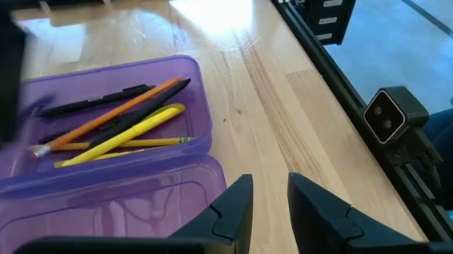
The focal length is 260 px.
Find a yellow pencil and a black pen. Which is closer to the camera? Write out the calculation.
Yellow pencil: pixel (156, 141), depth ≈ 28.2 cm
Black pen: pixel (134, 91), depth ≈ 32.6 cm
Comparison: 28.2 < 32.6
Closer: yellow pencil
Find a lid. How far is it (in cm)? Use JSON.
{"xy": [136, 199], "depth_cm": 25.0}
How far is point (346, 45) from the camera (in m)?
1.882
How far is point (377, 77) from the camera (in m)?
1.666
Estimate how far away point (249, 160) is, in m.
0.277
